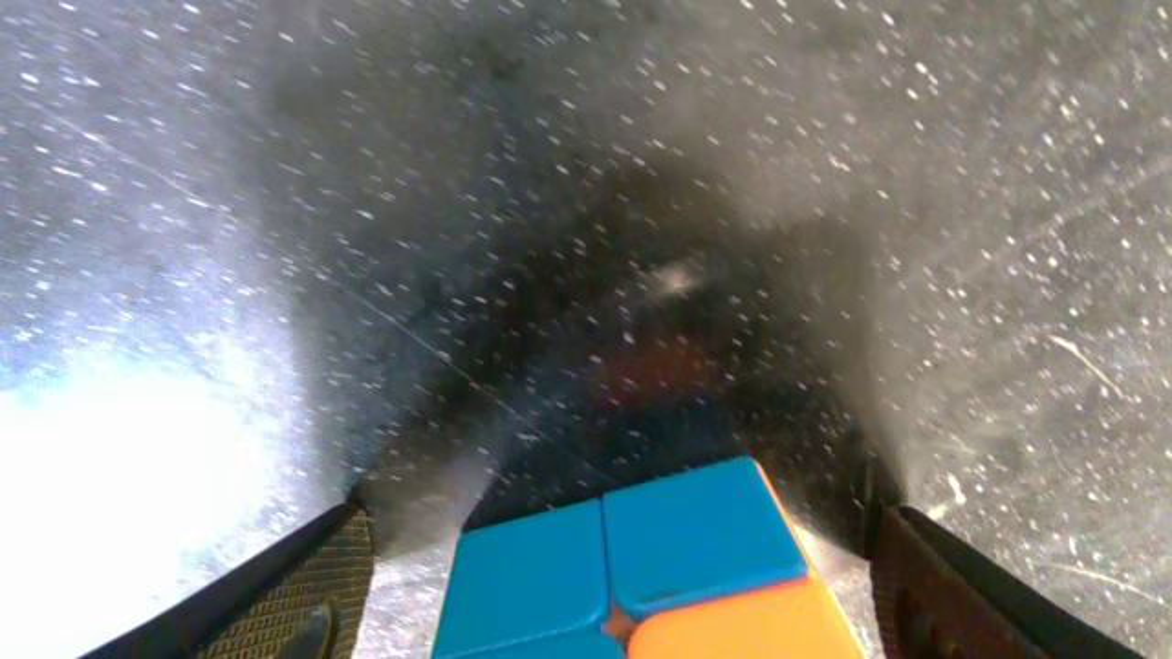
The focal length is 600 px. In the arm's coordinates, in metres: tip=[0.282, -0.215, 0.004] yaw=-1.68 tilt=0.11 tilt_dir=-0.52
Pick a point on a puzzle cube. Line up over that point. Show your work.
Puzzle cube: at (640, 568)
Going straight down, the gripper lands at: (584, 519)
Error right in the picture ~ 0.006 m
Error up in the picture ~ 0.006 m (measured parallel to the ground, though from here the point appears below the landing spot)
Picture right, in the arm's axes = (cos(yaw), sin(yaw)) = (cos(-1.68), sin(-1.68)) = (-0.109, -0.994)
Picture up, in the arm's axes = (-sin(yaw), cos(yaw)) = (0.994, -0.109)
Move = error right * picture right + error up * picture up = 0.006 * (-0.109, -0.994) + 0.006 * (0.994, -0.109) = (0.005, -0.007) m
Target = tip + move = (0.282, -0.215) + (0.005, -0.007) = (0.287, -0.222) m
Distance to move = sqrt(0.005**2 + (-0.007)**2) = 0.009 m
Already lined up (within 0.02 m)? 0.009 < 0.02, so yes
